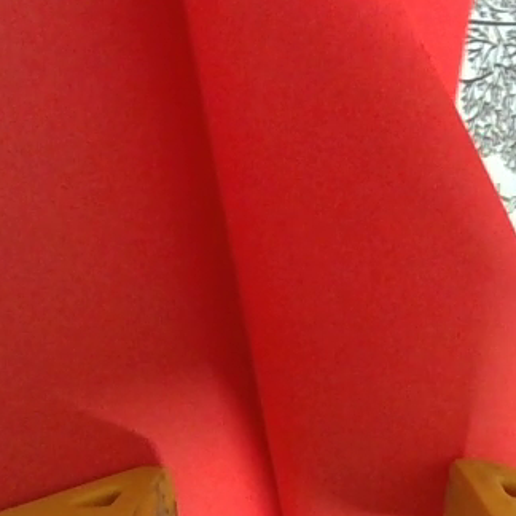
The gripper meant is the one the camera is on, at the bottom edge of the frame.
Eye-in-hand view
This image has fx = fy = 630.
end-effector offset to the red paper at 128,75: Left 22 mm, up 59 mm and forward 8 mm
